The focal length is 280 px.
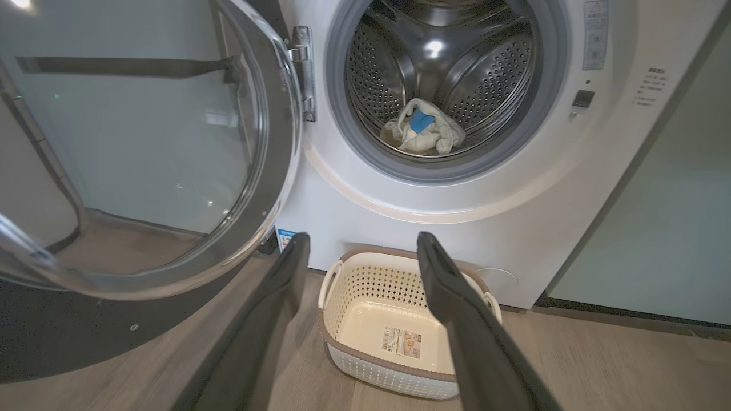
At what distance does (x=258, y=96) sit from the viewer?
322 mm

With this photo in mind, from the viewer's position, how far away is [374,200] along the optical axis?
0.545 meters

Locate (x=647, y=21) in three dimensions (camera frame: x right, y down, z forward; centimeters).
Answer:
(31.7, -20.0, 28.5)

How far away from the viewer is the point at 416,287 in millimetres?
622

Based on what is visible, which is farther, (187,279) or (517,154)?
(517,154)

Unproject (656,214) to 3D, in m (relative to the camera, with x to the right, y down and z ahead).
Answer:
(0.466, 0.023, 0.419)

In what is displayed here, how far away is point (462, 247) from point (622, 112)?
32.3 cm

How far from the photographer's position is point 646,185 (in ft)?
1.296

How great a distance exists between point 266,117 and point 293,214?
0.979 feet

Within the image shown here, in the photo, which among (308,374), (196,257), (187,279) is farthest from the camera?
(308,374)

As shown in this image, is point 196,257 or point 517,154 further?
point 517,154

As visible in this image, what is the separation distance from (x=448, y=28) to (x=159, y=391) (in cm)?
98.4

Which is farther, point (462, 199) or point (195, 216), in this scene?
point (462, 199)

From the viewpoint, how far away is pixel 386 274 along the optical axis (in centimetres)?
62.3

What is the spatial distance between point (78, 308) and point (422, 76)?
2.493 feet

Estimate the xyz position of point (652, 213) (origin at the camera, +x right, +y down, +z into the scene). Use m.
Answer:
(0.460, 0.022, 0.420)

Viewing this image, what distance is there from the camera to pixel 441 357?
0.557 m

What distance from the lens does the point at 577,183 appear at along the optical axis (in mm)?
418

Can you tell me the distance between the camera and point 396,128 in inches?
22.50

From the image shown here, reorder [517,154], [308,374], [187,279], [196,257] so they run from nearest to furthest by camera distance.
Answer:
1. [187,279]
2. [196,257]
3. [517,154]
4. [308,374]

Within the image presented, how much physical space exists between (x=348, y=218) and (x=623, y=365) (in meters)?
0.652

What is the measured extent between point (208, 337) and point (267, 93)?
56.6cm

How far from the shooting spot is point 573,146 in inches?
15.78
